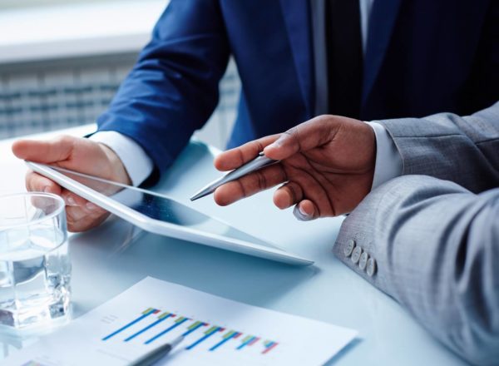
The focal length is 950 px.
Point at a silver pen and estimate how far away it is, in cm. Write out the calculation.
Pixel: (235, 175)
Edge pixels: (190, 198), (278, 160)
Span in pixels = √((278 - 190)² + (198 - 160)²) = 96 px
Physical span ≈ 9.2 cm
Distance = focal length × physical span / span in pixels = 950 × 9.2 / 96 = 91.0 cm
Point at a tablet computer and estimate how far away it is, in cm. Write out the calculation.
Pixel: (163, 214)
Edge pixels: (28, 166), (310, 264)
Span in pixels = √((310 - 28)² + (264 - 166)²) = 299 px
Physical span ≈ 26.9 cm
Distance = focal length × physical span / span in pixels = 950 × 26.9 / 299 = 85.5 cm
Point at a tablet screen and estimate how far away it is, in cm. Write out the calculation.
Pixel: (160, 207)
Edge pixels: (50, 165), (276, 247)
Span in pixels = √((276 - 50)² + (247 - 165)²) = 240 px
Physical span ≈ 22.2 cm
Distance = focal length × physical span / span in pixels = 950 × 22.2 / 240 = 87.9 cm
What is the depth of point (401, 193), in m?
0.828
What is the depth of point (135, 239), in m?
0.936
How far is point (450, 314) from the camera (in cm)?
72.6
